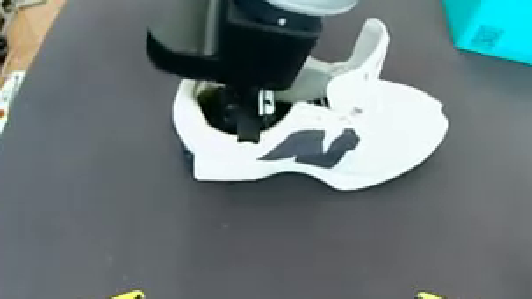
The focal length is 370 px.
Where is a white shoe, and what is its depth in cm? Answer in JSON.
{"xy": [374, 129], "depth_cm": 35.0}
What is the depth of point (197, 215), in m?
0.38
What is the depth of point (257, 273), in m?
0.36
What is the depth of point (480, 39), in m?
0.46
